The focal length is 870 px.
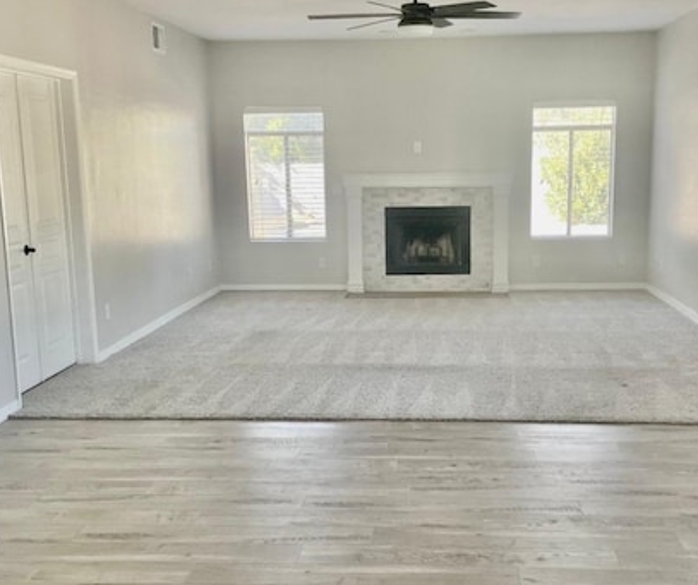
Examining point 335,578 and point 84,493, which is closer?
point 335,578

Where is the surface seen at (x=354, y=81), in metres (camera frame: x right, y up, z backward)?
(0.07, 2.29, -9.61)

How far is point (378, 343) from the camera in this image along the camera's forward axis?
698 centimetres

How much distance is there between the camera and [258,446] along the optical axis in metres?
4.58

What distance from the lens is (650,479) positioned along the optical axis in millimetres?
3926

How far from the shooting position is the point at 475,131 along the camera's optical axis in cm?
953

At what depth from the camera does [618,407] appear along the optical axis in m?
5.01

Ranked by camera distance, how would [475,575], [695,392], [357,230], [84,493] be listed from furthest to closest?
[357,230], [695,392], [84,493], [475,575]

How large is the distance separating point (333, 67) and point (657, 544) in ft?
24.1

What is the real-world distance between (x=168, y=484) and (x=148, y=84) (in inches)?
187

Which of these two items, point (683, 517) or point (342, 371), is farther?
point (342, 371)

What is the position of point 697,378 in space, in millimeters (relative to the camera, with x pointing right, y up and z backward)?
(2351, -577, -5671)

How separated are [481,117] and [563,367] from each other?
4.25m

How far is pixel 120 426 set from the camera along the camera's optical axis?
16.6 feet

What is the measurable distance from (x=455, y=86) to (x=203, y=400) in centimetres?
539

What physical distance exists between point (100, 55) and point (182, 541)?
14.8ft

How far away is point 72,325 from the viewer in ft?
21.4

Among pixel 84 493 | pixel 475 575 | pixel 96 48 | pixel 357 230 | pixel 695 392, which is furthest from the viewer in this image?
pixel 357 230

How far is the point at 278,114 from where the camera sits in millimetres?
9808

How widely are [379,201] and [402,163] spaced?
49 cm

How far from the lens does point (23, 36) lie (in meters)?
5.64

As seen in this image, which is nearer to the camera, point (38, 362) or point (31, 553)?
point (31, 553)

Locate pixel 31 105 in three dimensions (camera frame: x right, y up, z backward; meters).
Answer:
(-2.09, 1.23, -6.01)
